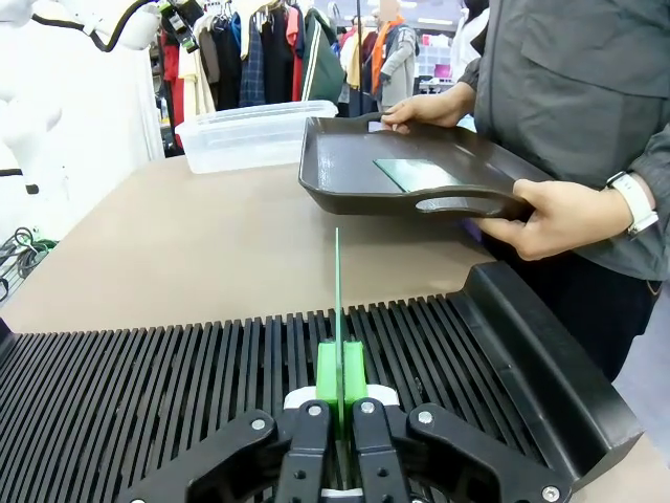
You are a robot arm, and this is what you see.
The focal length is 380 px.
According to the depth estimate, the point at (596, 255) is 0.372 meters from the camera.
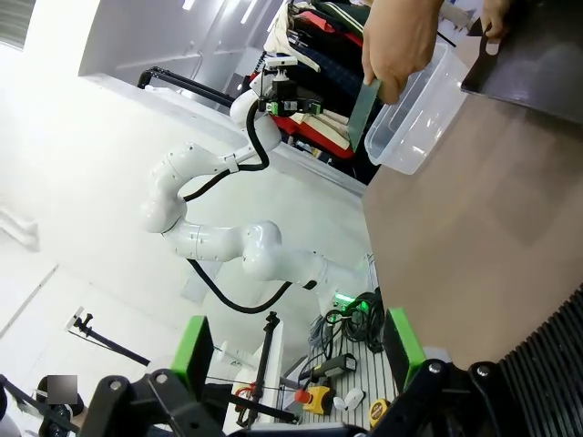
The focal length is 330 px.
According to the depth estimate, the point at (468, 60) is 0.662 meters from the camera.
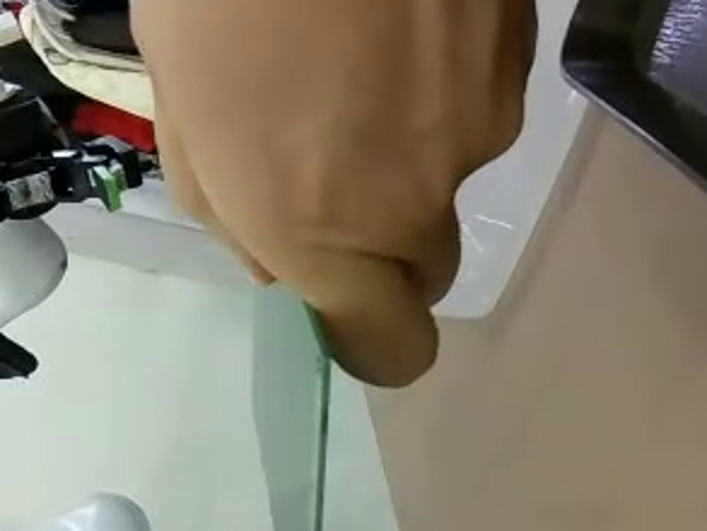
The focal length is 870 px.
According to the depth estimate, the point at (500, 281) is 0.587 meters from the camera.
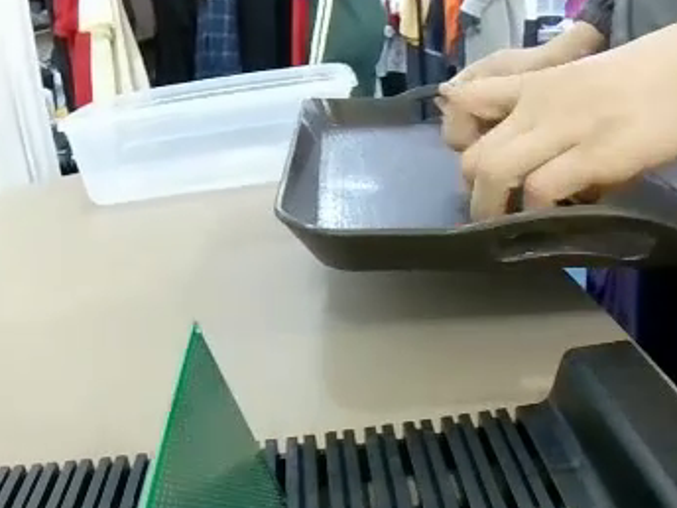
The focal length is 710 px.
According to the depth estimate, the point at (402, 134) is 0.604 meters from the camera.
